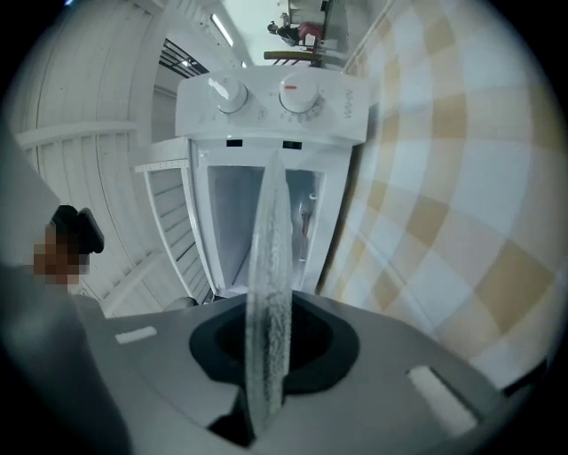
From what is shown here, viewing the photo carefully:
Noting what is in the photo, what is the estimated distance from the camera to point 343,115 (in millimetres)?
115

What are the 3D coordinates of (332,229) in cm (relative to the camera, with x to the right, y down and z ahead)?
(8.2, 0.7, 21.2)

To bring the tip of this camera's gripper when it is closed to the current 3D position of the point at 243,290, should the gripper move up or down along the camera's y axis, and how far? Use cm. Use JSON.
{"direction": "down", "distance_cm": 10.5}

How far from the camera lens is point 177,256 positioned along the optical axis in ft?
3.84

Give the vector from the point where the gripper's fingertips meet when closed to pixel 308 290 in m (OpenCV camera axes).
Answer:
(0.065, 0.089, 0.168)

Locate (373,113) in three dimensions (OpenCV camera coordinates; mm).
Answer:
(118, -146, 123)

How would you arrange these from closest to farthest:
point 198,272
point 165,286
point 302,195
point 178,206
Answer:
point 302,195, point 178,206, point 198,272, point 165,286

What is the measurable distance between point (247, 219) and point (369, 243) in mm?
376

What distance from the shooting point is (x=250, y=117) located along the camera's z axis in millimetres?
124

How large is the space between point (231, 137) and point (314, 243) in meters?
0.21

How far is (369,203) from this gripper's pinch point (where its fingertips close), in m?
0.14

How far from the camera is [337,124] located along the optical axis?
121mm

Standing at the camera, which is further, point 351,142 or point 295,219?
point 295,219

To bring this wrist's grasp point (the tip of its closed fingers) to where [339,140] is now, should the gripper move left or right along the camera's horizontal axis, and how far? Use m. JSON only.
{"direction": "right", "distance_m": 0.078}

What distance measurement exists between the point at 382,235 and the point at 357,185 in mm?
89

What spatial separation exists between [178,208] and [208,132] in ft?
4.65

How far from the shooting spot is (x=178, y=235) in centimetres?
120.3

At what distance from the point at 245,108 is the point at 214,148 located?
78 mm

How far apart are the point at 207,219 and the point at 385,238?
258 millimetres

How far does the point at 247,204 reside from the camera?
0.42m

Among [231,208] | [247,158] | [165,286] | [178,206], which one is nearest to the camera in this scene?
[247,158]

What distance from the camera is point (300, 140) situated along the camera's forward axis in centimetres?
15.7

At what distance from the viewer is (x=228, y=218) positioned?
283mm

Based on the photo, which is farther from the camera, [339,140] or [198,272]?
[198,272]

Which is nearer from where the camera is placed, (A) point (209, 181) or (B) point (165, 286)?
(A) point (209, 181)

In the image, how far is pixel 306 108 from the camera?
11.6cm

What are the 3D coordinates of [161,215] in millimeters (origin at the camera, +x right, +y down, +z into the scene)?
(-1061, -88, 937)
